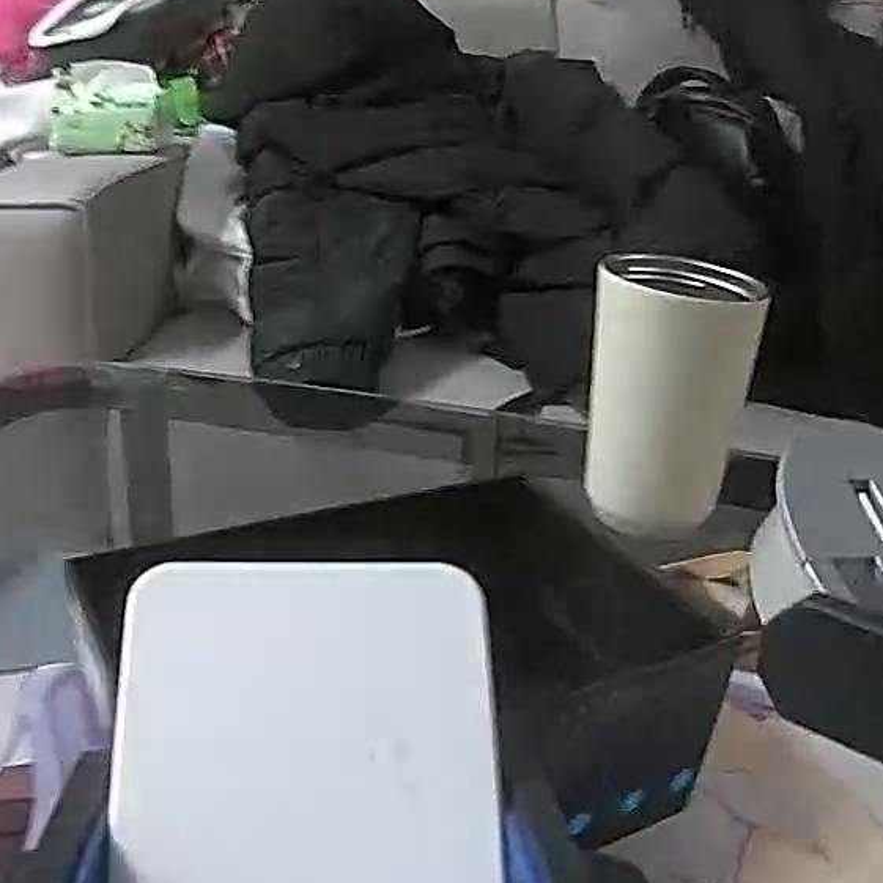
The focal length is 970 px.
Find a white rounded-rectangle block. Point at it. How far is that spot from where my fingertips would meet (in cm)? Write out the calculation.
Where the fingertips would meet: pixel (305, 779), depth ≈ 13.1 cm
White rounded-rectangle block: pixel (301, 811), depth ≈ 10.7 cm
Ahead = object depth - fingertip depth = 10.7 - 13.1 = -2.4 cm
Right of the fingertips ≈ 0.0 cm
Down from the fingertips ≈ -0.3 cm
Total distance = √(ahead² + right² + down²) = √((-2.4)² + 0.0² + (-0.3)²) = 2.4 cm
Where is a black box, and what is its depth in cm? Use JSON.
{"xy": [633, 712], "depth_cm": 26.2}
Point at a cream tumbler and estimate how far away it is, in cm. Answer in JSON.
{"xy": [677, 328], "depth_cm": 41.2}
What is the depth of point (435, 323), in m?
0.947
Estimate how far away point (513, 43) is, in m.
1.331
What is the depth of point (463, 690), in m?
0.114
